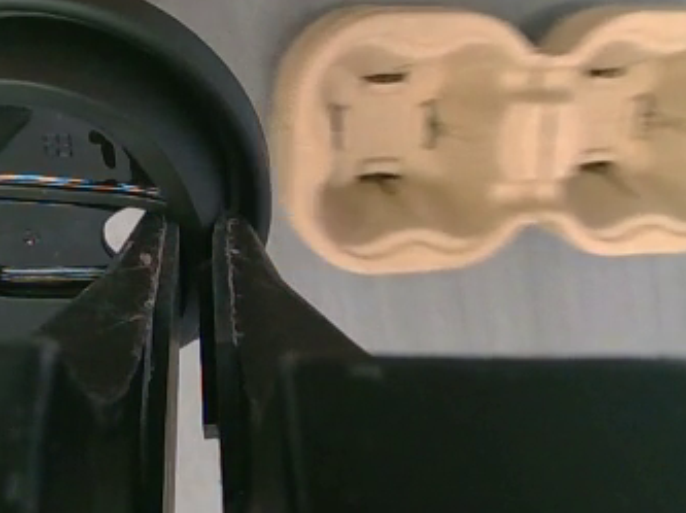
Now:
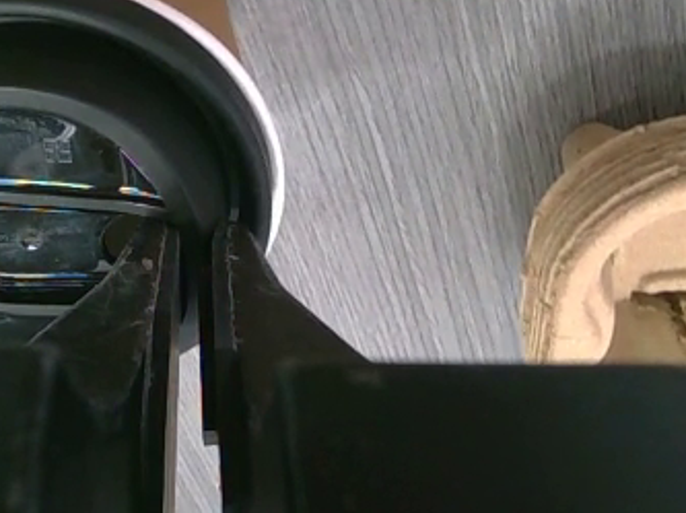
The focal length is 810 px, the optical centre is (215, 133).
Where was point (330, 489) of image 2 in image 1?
on the gripper
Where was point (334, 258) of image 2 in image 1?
hidden
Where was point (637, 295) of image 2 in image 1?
[360, 179]
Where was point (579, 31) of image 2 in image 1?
out of view
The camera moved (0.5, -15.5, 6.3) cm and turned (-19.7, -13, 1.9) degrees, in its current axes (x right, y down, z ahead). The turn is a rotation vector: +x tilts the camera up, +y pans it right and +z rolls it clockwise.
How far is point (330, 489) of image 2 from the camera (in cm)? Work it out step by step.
Same point in image 1: it moves with the camera, so can't triangulate
Depth by eye ≈ 3.8 cm
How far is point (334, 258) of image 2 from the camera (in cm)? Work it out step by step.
Same point in image 1: hidden, so can't triangulate
Depth by eye ≈ 28.7 cm
